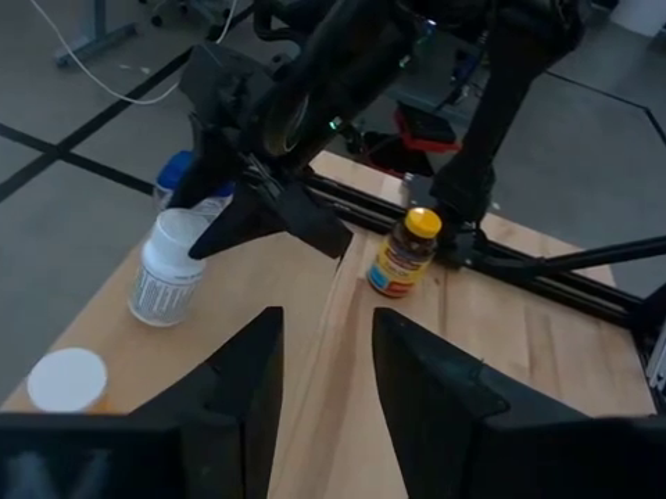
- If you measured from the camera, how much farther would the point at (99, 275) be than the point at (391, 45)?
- 121.7 cm
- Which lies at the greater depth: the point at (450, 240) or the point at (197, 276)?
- the point at (450, 240)
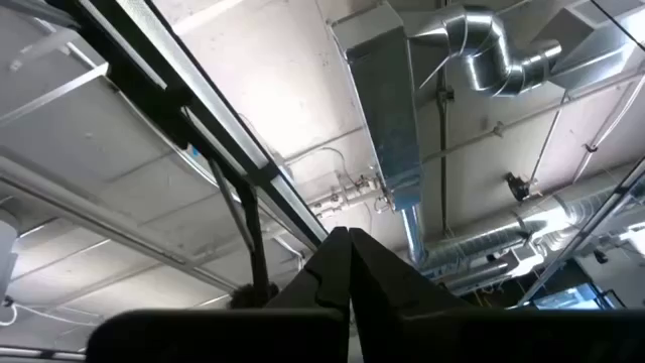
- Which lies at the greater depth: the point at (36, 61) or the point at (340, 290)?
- the point at (36, 61)
